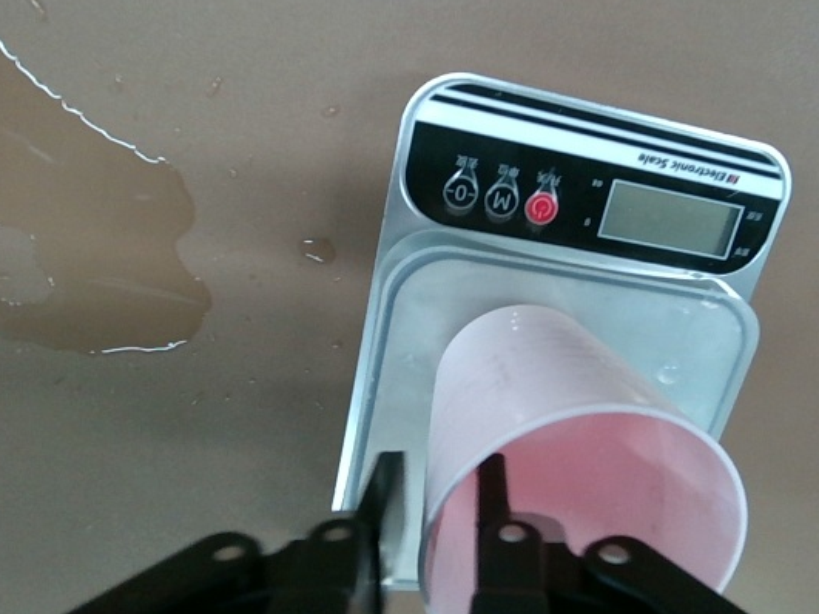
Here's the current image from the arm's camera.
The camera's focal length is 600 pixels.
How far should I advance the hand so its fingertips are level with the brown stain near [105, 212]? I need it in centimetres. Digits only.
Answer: 4.9
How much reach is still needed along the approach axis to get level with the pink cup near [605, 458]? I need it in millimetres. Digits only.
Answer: 35
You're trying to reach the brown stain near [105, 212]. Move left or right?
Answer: left
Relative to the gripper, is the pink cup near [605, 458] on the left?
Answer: nope
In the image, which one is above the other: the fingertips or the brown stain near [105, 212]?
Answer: the brown stain near [105, 212]
